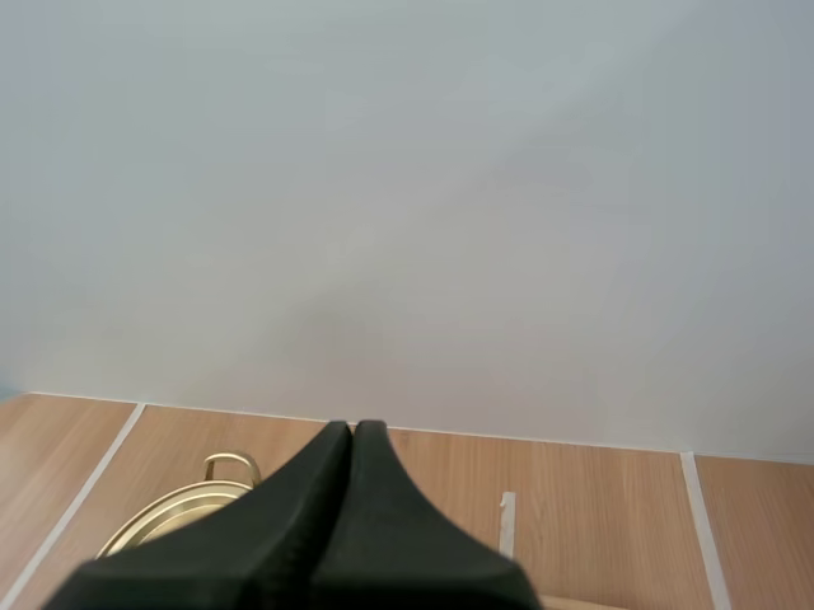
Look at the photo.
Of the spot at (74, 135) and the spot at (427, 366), the spot at (427, 366) is lower.
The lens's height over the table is 45.0 centimeters.
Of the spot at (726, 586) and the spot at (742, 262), the spot at (726, 586) is lower.
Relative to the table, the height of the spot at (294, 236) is 25.4 centimeters.
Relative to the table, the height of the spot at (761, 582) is 0.0 centimeters.
